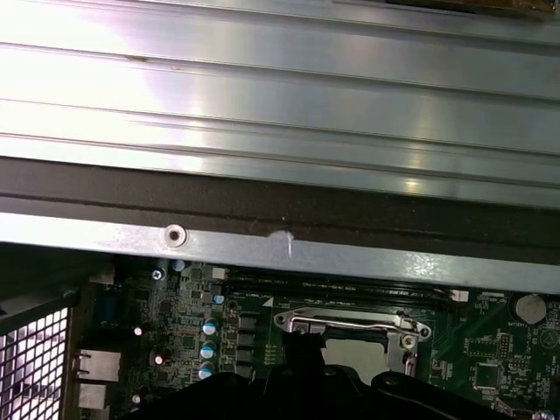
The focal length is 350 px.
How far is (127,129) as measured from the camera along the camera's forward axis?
25.1 cm

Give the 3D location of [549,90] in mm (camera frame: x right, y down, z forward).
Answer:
(197, -90, 249)

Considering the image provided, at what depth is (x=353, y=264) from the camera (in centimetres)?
7.5

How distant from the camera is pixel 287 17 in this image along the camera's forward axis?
24.6 cm

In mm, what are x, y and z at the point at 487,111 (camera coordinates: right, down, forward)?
(152, -75, 250)

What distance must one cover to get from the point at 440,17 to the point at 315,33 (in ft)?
0.300

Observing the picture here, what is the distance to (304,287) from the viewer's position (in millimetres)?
223

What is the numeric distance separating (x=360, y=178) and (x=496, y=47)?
0.136 m

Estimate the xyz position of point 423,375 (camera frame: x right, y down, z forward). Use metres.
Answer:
(0.093, 0.105, 0.223)

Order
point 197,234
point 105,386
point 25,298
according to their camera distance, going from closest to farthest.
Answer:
point 197,234 → point 25,298 → point 105,386

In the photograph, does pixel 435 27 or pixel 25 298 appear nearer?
pixel 25 298

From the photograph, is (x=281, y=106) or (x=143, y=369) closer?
(x=143, y=369)

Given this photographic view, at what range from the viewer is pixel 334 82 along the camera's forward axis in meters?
0.249

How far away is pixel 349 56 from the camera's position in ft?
0.814

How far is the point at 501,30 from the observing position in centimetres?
24.8

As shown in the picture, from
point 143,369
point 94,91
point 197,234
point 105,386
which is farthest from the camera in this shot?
point 94,91

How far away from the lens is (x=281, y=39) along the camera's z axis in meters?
0.247

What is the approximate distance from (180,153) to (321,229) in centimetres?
20.2

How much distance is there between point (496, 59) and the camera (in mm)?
248

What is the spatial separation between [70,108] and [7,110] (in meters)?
0.044

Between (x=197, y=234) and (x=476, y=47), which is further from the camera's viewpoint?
(x=476, y=47)

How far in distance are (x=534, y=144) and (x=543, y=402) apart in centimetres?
17.7

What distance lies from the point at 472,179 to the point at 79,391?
0.289 metres
